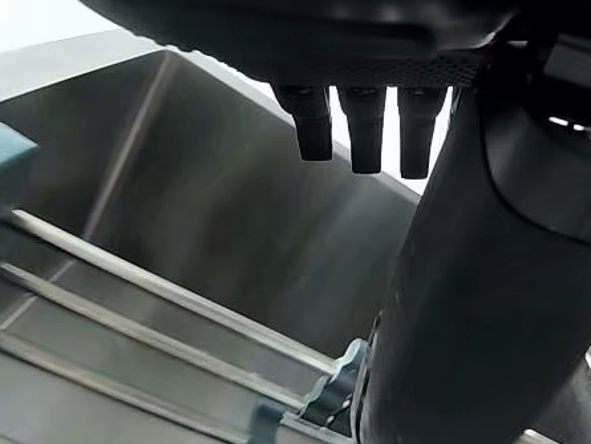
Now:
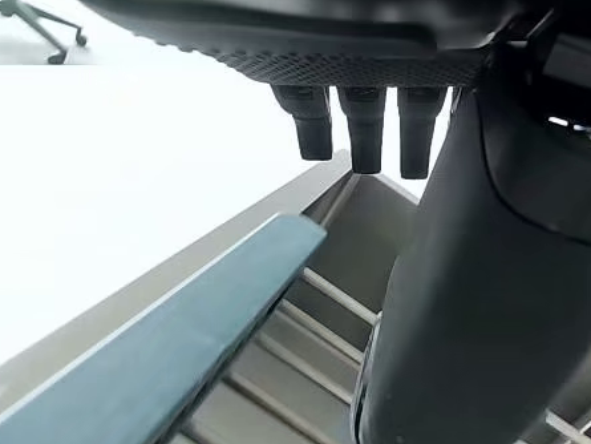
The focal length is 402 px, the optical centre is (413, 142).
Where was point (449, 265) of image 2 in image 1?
on the gripper
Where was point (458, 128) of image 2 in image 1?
on the gripper
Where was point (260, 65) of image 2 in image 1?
on the gripper
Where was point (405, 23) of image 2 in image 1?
on the gripper
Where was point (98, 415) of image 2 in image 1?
out of view
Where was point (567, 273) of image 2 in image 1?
on the gripper
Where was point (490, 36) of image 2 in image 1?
on the gripper
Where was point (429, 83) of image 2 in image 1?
on the gripper
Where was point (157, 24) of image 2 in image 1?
on the gripper
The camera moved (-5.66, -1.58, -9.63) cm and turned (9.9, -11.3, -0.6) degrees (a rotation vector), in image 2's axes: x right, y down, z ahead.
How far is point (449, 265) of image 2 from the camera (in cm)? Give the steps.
In image 1: it moves with the camera, so can't triangulate
Depth ≈ 7.5 cm
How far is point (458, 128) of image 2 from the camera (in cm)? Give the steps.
In image 1: it moves with the camera, so can't triangulate
Depth ≈ 7.1 cm
